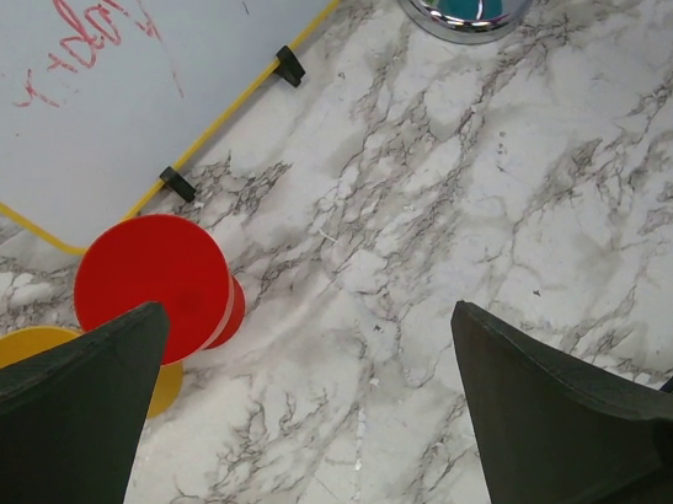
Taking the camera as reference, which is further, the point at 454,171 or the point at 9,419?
the point at 454,171

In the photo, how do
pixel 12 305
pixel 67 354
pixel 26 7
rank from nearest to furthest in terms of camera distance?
1. pixel 67 354
2. pixel 26 7
3. pixel 12 305

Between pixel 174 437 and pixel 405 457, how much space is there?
19.8 centimetres

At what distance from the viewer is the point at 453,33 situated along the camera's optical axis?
1.551 ft

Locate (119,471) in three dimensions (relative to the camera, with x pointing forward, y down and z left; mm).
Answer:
(116, 54, 53)

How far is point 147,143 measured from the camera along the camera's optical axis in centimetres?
38.9

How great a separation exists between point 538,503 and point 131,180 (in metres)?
0.38

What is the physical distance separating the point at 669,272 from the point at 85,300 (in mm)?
499

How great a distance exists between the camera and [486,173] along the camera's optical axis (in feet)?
1.52

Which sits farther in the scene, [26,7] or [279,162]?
[279,162]

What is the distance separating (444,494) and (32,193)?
409mm

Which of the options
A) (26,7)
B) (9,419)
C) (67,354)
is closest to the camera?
(9,419)

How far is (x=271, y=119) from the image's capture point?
0.46 m

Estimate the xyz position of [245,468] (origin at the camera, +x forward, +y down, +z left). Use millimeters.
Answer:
(404, 183, 77)

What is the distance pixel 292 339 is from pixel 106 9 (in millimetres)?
290

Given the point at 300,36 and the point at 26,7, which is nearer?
the point at 26,7

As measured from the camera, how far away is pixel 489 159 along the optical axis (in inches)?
18.33

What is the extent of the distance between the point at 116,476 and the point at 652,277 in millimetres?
496

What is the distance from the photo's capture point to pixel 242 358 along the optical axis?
418 mm

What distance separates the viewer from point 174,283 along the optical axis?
264 mm

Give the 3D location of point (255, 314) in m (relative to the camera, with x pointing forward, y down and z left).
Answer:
(0.425, 0.055, 0.072)

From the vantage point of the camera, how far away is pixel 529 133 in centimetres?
47.3

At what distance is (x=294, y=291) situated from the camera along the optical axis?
1.413 feet
